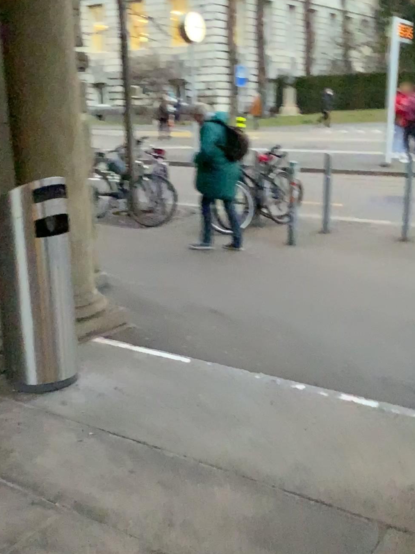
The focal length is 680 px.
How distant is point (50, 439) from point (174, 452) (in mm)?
550

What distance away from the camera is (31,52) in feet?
12.3

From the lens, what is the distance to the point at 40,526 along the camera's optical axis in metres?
2.25

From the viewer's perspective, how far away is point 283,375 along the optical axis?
154 inches

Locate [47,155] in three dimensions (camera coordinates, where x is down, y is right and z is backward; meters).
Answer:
(-0.69, -0.92, -3.89)

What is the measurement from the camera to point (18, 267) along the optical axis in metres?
3.22

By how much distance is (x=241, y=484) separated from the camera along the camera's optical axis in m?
2.48

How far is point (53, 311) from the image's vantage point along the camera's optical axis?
3.34 meters

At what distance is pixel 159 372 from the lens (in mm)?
3552

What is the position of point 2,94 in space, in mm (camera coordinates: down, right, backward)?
(-1082, -1220, -4050)

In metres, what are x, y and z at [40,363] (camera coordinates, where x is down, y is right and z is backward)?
(0.43, -0.83, -3.36)

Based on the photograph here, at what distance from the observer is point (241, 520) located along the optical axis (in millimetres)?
2268

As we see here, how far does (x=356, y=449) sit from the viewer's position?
2729 mm
